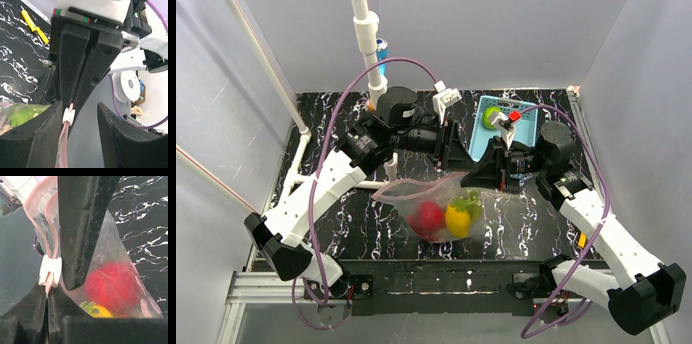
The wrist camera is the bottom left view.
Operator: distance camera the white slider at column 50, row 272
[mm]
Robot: ~118 millimeters
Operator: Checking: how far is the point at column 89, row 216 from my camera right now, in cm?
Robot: ~9.0 centimeters
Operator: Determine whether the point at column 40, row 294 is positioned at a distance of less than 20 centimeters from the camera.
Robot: yes
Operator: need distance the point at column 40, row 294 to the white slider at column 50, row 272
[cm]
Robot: ~1.9 centimeters
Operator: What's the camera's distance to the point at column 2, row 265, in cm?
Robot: ~70.1 centimeters
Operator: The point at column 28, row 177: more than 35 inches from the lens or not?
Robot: no
